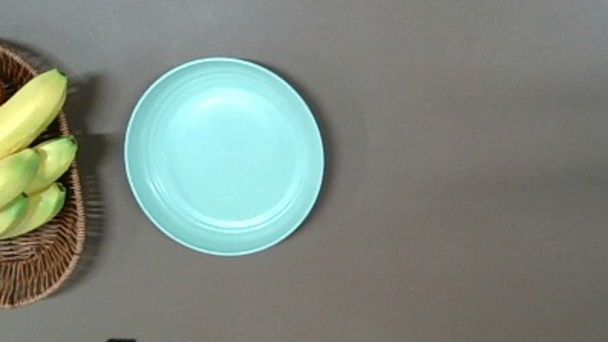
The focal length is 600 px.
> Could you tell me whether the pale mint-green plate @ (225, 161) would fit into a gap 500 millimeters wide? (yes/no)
yes
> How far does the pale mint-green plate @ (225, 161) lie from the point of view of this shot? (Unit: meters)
0.607 meters
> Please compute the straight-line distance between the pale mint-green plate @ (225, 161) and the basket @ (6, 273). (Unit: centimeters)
26.9 centimeters
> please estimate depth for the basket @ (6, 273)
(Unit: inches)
24.8 inches
